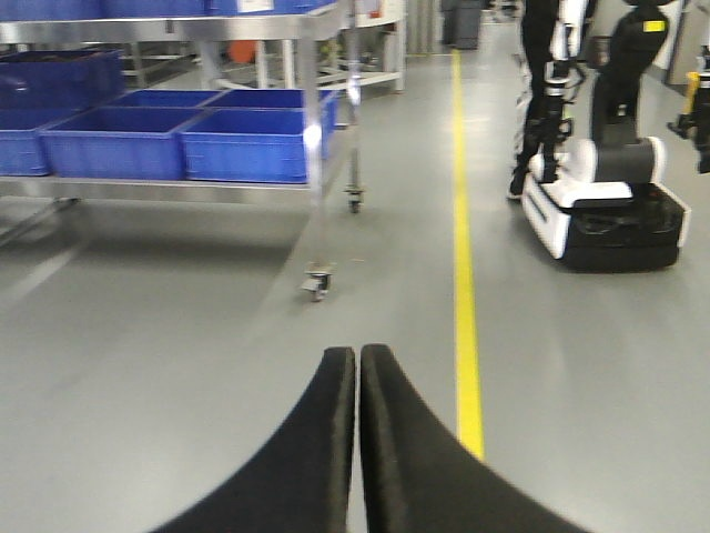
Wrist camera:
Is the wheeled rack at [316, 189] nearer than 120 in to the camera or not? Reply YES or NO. YES.
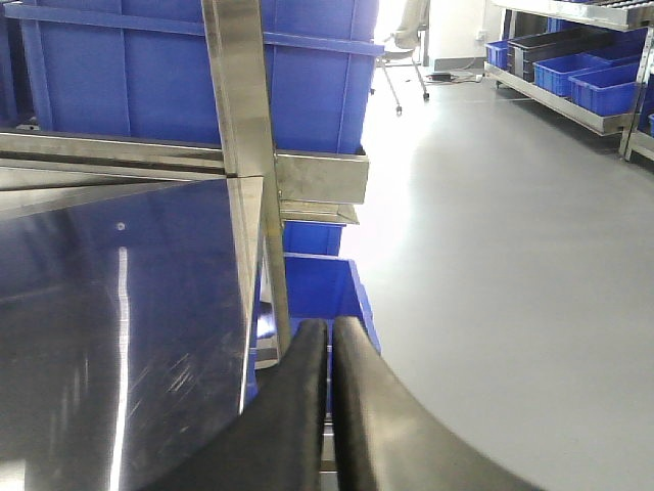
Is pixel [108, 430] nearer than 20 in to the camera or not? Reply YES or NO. YES.
